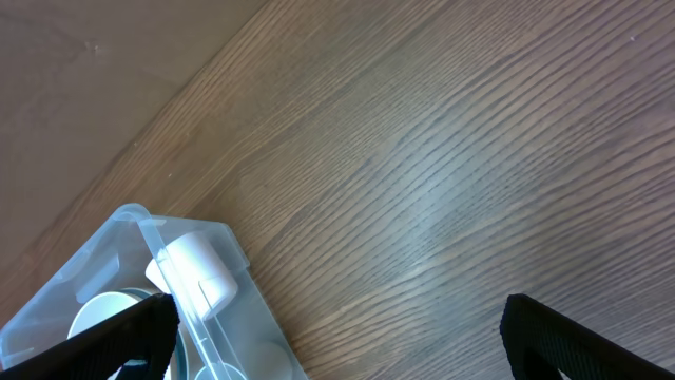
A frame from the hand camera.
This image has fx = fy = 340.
If I wanted my jaws lined up with the container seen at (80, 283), how far would I slide sideways? Report lengths in centimetres. Left 29.4 centimeters.
How far is the container from where the picture was taken? Report lengths in centimetres. 39.0 centimeters.
